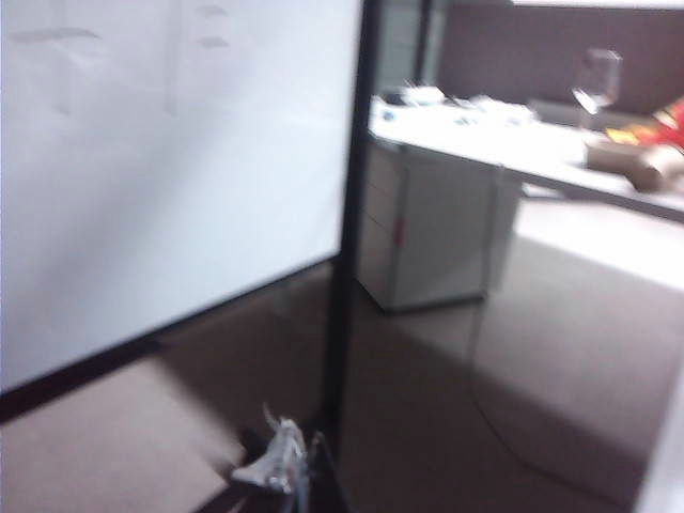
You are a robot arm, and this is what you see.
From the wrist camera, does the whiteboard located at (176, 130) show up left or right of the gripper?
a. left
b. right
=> a
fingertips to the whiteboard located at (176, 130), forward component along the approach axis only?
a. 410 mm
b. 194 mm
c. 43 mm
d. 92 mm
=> a
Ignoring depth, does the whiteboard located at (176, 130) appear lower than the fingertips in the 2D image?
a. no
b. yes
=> a
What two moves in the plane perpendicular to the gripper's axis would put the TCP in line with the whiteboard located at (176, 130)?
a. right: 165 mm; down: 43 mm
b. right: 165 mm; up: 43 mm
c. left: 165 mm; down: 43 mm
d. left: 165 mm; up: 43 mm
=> c
